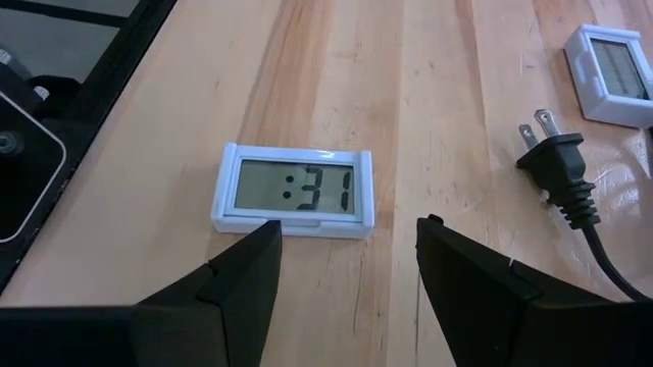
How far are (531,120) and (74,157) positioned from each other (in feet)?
0.738

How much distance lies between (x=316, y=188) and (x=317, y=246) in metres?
0.024

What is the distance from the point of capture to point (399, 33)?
0.205 meters

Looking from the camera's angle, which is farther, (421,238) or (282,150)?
(282,150)

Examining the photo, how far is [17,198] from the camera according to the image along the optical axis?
0.118 m

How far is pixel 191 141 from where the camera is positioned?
15.9 centimetres

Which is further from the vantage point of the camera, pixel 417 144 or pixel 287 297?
pixel 417 144

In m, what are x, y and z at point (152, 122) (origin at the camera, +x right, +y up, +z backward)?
(-0.085, 0.029, -0.162)

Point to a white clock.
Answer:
(294,191)

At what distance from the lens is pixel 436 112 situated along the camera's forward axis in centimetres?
17.6

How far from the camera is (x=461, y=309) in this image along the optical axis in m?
0.079

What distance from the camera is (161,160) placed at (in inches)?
6.00

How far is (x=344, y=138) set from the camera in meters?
0.165

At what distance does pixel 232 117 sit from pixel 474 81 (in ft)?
0.448

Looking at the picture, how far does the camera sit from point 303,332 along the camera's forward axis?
4.81 inches

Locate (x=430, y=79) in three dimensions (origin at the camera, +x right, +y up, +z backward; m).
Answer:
(0.059, 0.058, -0.188)

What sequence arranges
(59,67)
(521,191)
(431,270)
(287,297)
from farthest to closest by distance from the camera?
(59,67) > (521,191) > (287,297) > (431,270)
